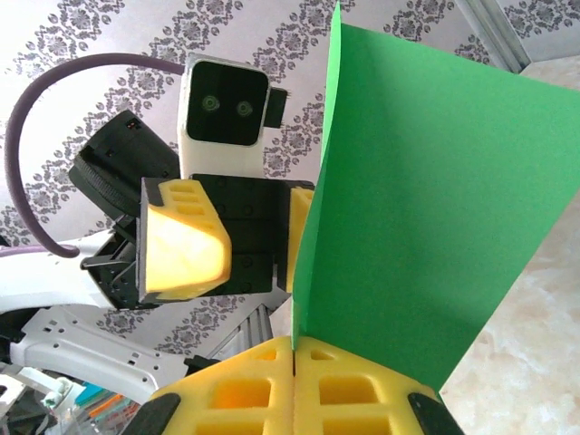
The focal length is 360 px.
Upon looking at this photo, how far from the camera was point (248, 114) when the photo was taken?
0.648 ft

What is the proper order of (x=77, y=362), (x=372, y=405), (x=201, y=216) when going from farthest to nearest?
(x=77, y=362)
(x=201, y=216)
(x=372, y=405)

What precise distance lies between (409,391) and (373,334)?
0.047 meters

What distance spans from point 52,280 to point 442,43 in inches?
29.76

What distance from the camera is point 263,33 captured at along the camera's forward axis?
2.103 ft

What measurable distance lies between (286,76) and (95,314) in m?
0.619

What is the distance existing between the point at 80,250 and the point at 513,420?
1.335ft

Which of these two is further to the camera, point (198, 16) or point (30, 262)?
point (198, 16)

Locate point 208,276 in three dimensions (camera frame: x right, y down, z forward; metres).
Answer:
(-0.028, 0.019, 0.123)

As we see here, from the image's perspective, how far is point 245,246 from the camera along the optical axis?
208 millimetres

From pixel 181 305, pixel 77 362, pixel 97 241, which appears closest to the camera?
pixel 97 241

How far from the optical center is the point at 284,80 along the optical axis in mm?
669

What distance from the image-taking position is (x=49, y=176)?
650 mm

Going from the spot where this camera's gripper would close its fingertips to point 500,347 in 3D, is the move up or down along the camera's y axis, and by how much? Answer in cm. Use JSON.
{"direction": "down", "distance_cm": 8.8}

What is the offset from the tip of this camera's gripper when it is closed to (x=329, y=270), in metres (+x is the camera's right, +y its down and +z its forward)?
(0.012, -0.020, 0.018)

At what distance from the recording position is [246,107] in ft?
0.642

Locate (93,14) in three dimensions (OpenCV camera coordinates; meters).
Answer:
(-0.330, -0.347, 0.592)

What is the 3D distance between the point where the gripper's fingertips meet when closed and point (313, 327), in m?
0.021

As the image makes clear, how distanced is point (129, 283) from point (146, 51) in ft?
1.622

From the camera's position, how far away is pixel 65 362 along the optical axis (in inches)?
15.99

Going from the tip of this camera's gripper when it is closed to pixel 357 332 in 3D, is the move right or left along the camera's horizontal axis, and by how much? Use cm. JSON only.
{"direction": "right", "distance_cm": 2.1}

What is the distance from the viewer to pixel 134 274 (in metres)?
0.282

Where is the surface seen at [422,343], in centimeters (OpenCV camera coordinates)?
(4.0, 3.7, 10.6)

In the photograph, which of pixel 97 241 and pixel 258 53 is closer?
pixel 97 241

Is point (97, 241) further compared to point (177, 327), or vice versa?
point (177, 327)

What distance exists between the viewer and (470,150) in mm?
96

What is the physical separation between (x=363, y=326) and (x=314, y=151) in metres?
0.630
